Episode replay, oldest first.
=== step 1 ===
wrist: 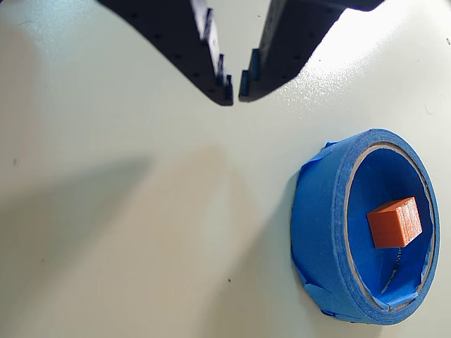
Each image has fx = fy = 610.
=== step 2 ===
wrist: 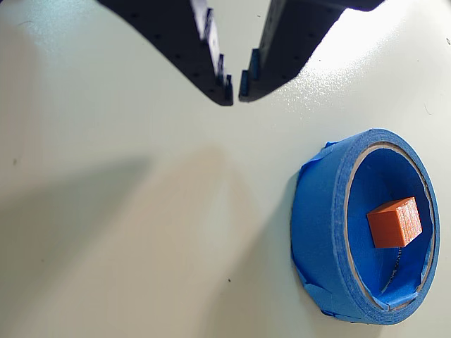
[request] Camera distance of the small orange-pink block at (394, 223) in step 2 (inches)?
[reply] 7
